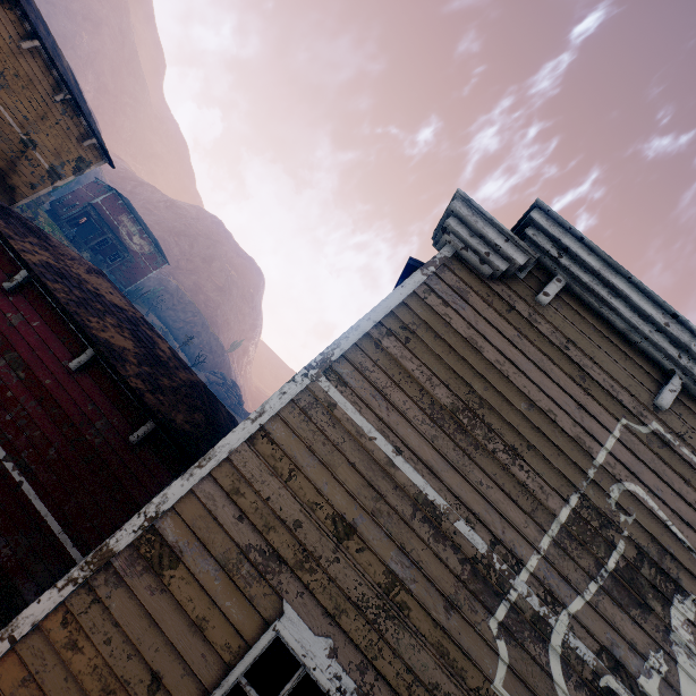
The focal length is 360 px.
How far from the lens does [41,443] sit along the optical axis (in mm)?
6068

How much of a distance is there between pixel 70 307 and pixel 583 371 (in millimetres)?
8522

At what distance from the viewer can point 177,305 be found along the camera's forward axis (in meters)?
63.1

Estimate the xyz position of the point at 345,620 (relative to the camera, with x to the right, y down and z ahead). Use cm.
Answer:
(-2, 251, 333)

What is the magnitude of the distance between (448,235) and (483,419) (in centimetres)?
248

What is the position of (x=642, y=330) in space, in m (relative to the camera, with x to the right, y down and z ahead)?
(3.82, -0.23, 4.70)

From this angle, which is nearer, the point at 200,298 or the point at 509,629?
the point at 509,629

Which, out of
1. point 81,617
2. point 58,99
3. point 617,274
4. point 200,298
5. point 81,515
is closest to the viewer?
point 81,617

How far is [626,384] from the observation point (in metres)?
4.59

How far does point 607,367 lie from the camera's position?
4639 millimetres

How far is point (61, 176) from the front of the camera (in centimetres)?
1450

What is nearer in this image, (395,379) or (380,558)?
(380,558)

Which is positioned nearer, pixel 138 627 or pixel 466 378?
pixel 138 627

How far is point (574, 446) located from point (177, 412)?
21.0ft

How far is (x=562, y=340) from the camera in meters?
4.71

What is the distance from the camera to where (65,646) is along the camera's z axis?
3006 mm

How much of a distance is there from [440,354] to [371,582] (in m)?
2.52

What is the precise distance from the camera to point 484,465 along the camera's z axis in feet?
13.1

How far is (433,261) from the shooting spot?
4832 mm

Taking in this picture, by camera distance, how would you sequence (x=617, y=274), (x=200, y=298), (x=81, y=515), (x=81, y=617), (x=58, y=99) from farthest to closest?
1. (x=200, y=298)
2. (x=58, y=99)
3. (x=81, y=515)
4. (x=617, y=274)
5. (x=81, y=617)

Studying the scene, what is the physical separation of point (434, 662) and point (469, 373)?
2.86 m

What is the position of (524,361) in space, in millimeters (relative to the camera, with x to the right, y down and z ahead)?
(2209, 165, 4530)

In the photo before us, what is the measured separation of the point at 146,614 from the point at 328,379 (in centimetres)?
267
